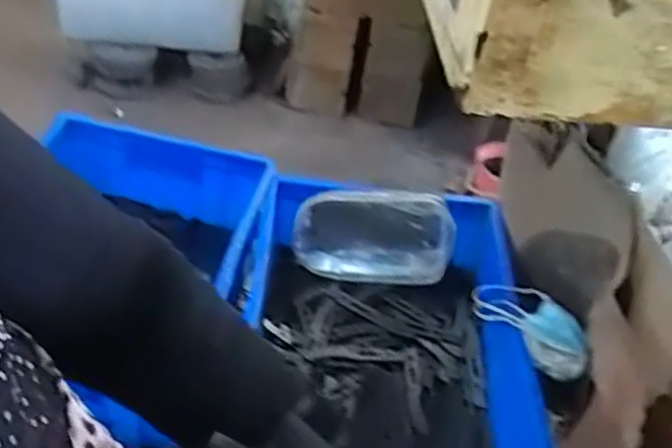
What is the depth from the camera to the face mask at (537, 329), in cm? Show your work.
Opposite edges: (481, 285), (583, 374)
Physical size parallel to the image plane ≈ 14.2 cm
Size in the image = sqrt((583 - 481)^2 + (374 - 285)^2) = 135 px
Focal length ≈ 680 px
Depth = focal length * physical size / size in the image = 680 * 14.2 / 135 = 71.5 cm
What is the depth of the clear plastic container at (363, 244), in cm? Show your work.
Opposite edges: (292, 232), (454, 243)
Physical size parallel to the image plane ≈ 20.8 cm
Size in the image = sqrt((454 - 292)^2 + (243 - 232)^2) = 162 px
Depth = focal length * physical size / size in the image = 680 * 20.8 / 162 = 87.3 cm
